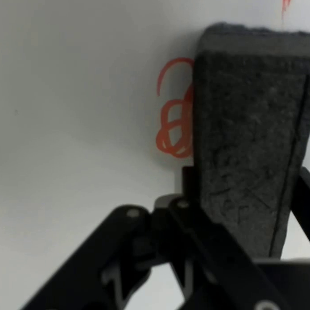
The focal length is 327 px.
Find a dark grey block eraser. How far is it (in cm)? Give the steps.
Pixel: (252, 122)
Edges: (192, 130), (305, 149)
Size in pixels = sqrt((305 - 192)^2 + (149 - 130)^2) = 115 px
True size ≈ 4.8 cm
Distance from the camera = focal length * true size / size in pixels = 327 * 4.8 / 115 = 13.6 cm
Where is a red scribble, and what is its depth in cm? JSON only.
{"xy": [175, 131], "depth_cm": 16.6}
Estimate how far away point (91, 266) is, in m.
0.09
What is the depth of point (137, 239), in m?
0.11
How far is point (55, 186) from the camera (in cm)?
18.8
